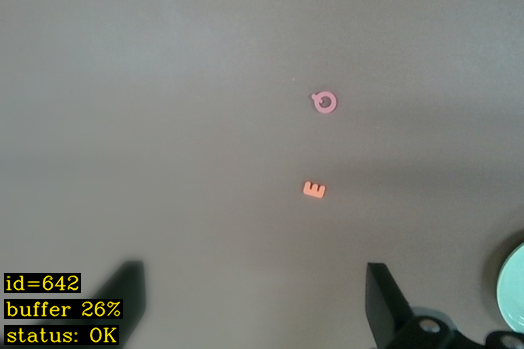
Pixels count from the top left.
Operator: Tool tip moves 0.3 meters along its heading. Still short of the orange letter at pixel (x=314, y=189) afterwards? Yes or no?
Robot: Yes
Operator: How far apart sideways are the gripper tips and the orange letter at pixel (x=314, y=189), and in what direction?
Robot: Right by 0.066 meters
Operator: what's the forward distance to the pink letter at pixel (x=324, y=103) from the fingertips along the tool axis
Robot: Approx. 0.418 meters
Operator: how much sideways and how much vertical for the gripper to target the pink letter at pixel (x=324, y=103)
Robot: Right by 0.079 meters, up by 0.085 meters
